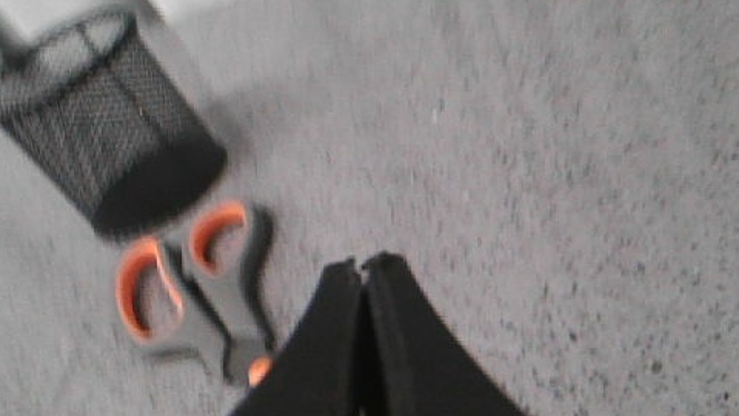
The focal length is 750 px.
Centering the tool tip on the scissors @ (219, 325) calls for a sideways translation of 5.9cm to the left.
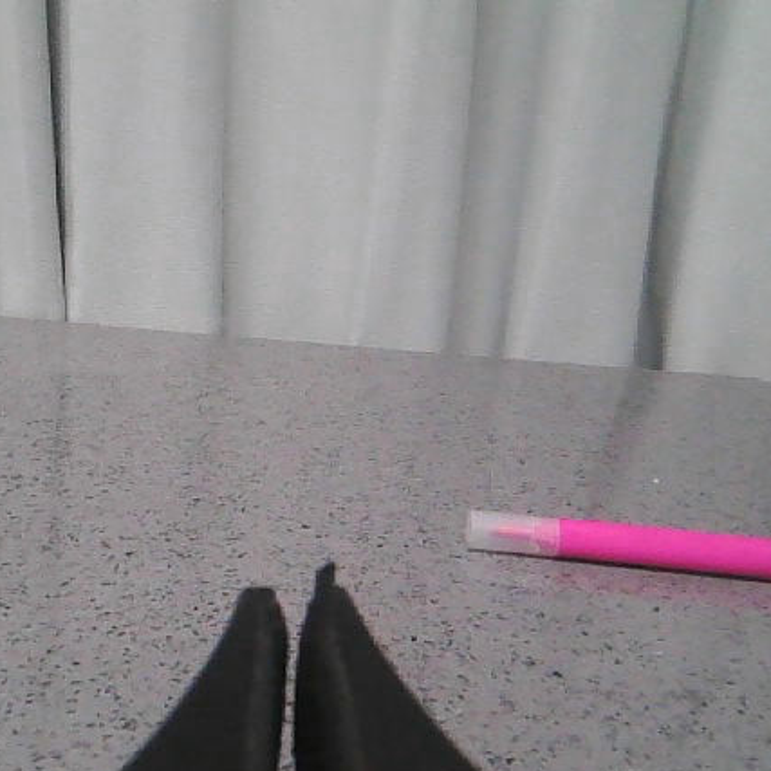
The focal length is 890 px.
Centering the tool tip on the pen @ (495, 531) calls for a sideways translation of 8.2cm to the right.
